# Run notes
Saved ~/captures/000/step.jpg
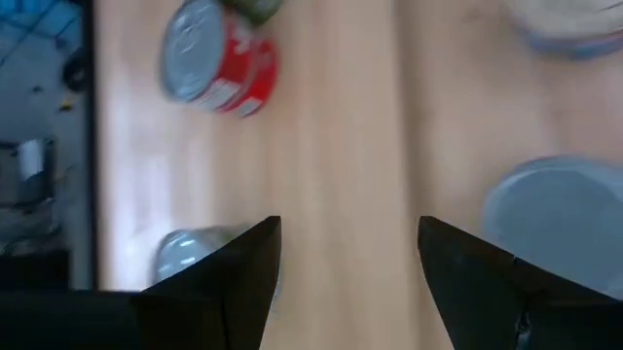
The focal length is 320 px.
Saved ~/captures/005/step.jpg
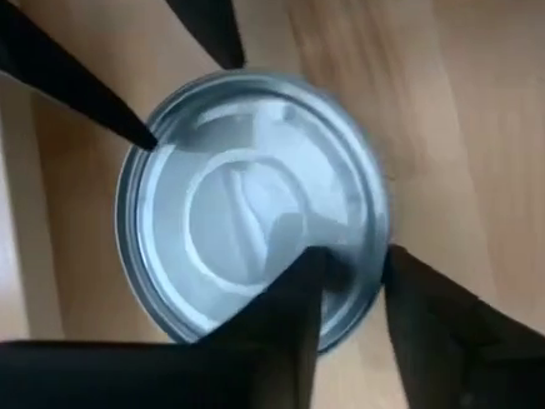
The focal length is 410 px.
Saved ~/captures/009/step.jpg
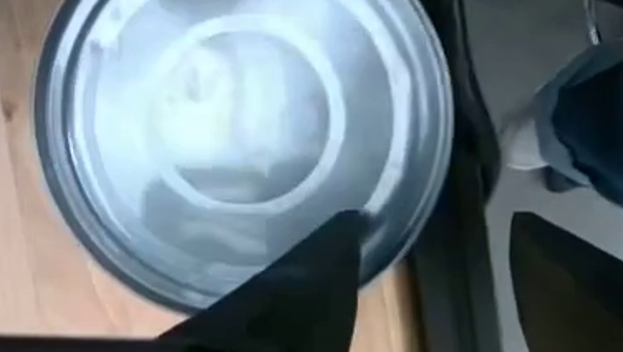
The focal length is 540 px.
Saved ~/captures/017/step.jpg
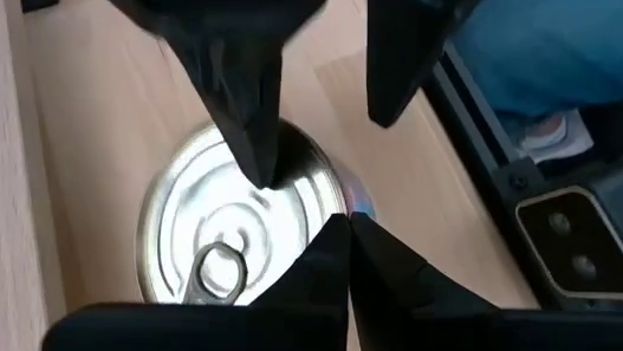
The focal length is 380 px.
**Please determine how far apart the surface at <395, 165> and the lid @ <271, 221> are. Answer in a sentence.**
A straight line from the surface at <395, 165> to the lid @ <271, 221> would be 9.1 centimetres long.

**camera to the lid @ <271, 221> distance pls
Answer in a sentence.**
From the viewpoint of this photo, the lid @ <271, 221> is 12.1 centimetres away.

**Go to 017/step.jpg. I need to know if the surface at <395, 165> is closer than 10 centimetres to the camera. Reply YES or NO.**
NO.

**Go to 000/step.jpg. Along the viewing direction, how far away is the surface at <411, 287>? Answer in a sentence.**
From where the picture was taken, the surface at <411, 287> is about 20.4 centimetres away.

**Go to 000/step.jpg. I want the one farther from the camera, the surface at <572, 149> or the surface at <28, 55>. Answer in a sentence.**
When the surface at <572, 149> and the surface at <28, 55> are compared by camera distance, the farther is the surface at <28, 55>.

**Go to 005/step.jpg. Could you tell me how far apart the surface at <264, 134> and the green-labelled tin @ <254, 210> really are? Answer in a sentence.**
The actual distance between the surface at <264, 134> and the green-labelled tin @ <254, 210> is close to 2.0 centimetres.

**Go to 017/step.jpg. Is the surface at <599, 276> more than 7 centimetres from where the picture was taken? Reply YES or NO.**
YES.

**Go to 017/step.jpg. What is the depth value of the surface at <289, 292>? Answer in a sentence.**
The depth of the surface at <289, 292> is 6.2 centimetres.

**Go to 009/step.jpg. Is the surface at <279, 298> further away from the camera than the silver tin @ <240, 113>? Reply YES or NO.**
NO.

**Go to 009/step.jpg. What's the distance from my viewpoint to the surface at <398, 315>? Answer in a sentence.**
The surface at <398, 315> appears at a camera distance of 14.4 centimetres.

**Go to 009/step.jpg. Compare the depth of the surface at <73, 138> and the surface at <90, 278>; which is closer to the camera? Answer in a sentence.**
Depth-wise, of the surface at <73, 138> and the surface at <90, 278>, the nearer is the surface at <73, 138>.

